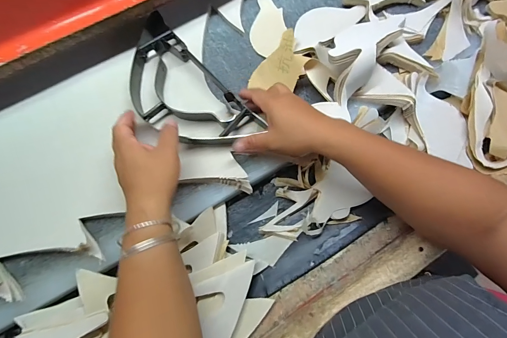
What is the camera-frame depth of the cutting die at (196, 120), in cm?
43.1
